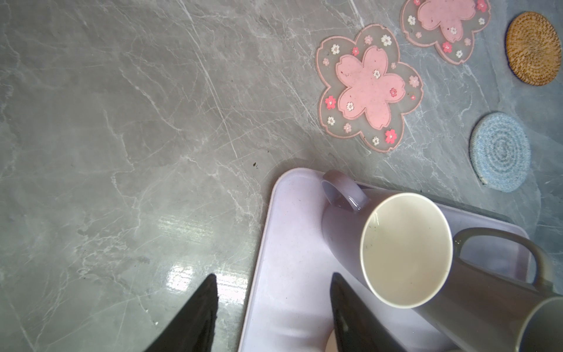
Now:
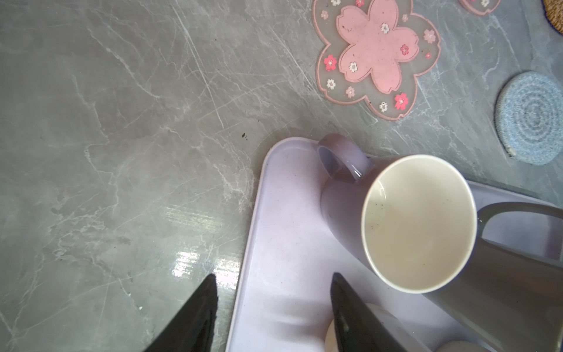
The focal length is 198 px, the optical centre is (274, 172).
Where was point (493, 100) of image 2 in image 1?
[467, 135]
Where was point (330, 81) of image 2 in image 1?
[330, 118]
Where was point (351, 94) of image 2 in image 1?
[348, 130]
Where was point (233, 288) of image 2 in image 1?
[242, 303]
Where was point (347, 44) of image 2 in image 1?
[345, 87]
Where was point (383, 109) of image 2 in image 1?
[376, 143]
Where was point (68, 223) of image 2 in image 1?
[92, 243]
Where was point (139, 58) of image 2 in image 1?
[164, 96]
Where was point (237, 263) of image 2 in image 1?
[246, 280]
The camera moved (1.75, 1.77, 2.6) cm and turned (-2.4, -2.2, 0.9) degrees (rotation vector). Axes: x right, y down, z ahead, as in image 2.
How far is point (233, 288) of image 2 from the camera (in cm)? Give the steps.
Match in image 1: (242, 303)
Lens distortion: small, but non-square pixels can throw off triangulation
Depth by eye ≈ 20.4 cm
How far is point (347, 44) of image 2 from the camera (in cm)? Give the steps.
Match in image 1: (345, 87)
Lens distortion: small, but non-square pixels can throw off triangulation
Depth by eye ≈ 21.5 cm
